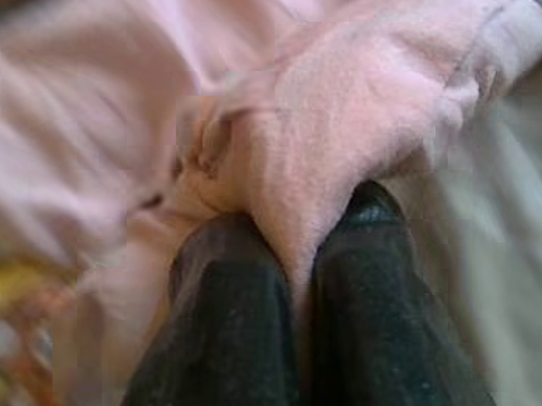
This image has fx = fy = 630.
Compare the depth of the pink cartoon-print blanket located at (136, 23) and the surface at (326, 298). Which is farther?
Checking the pink cartoon-print blanket located at (136, 23) against the surface at (326, 298), the farther from the camera turns out to be the pink cartoon-print blanket located at (136, 23).

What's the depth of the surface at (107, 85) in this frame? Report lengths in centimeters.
The surface at (107, 85) lies at roughly 21.9 cm from the camera.

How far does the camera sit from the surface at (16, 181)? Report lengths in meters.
Looking through the camera, the surface at (16, 181) is about 0.199 m away.

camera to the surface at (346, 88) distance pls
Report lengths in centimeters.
The estimated depth of the surface at (346, 88) from the camera is 9.1 cm.

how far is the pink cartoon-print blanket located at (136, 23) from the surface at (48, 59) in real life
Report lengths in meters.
Going straight from the surface at (48, 59) to the pink cartoon-print blanket located at (136, 23) covers 0.033 m.

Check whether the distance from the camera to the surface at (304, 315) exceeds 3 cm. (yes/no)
Yes

